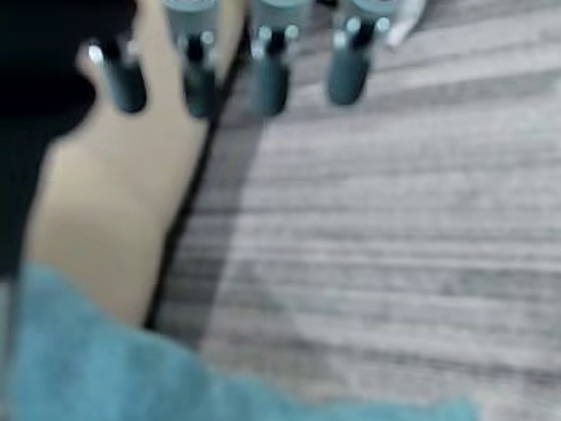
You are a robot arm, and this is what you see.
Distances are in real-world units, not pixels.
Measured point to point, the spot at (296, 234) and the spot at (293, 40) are 34.1 cm apart.
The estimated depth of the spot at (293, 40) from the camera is 14.4 cm.
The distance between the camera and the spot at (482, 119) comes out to 45.6 cm.
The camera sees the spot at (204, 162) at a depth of 58.9 cm.
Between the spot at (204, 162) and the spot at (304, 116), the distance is 13.1 cm.
